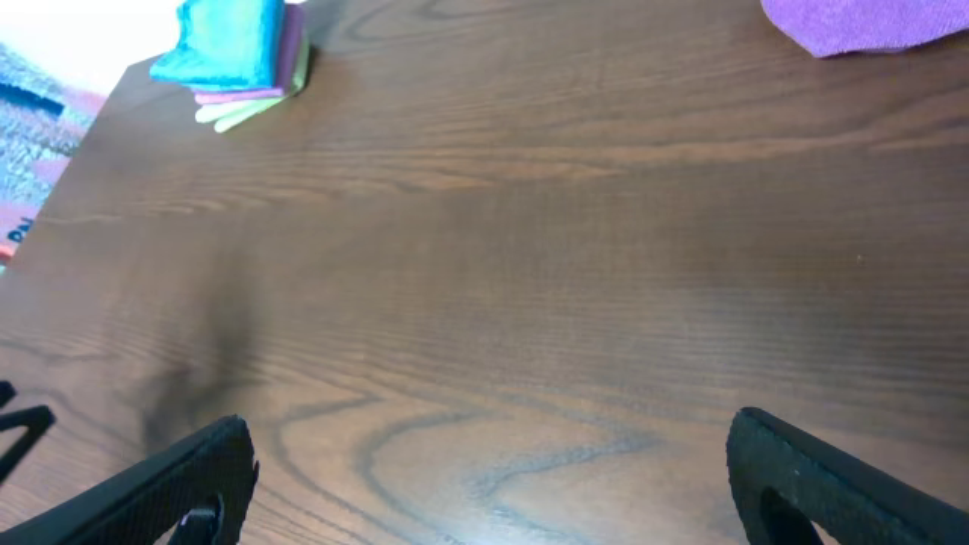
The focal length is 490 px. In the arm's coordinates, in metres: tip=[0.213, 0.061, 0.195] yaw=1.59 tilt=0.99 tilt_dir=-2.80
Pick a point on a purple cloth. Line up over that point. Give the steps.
Purple cloth: pixel (836, 28)
Where the gripper would land: (648, 501)
Error right in the picture ~ 0.156 m
Error up in the picture ~ 0.261 m
Picture right, in the arm's axes = (cos(yaw), sin(yaw)) = (cos(1.59), sin(1.59)) = (-0.019, 1.000)
Picture up, in the arm's axes = (-sin(yaw), cos(yaw)) = (-1.000, -0.019)
Move = error right * picture right + error up * picture up = 0.156 * (-0.019, 1.000) + 0.261 * (-1.000, -0.019) = (-0.264, 0.151) m
New position = tip + move = (0.213, 0.061) + (-0.264, 0.151) = (-0.051, 0.212) m
Distance to move = sqrt((-0.264)**2 + 0.151**2) = 0.304 m
Already lined up (within 0.02 m)? 0.304 >= 0.02, so no
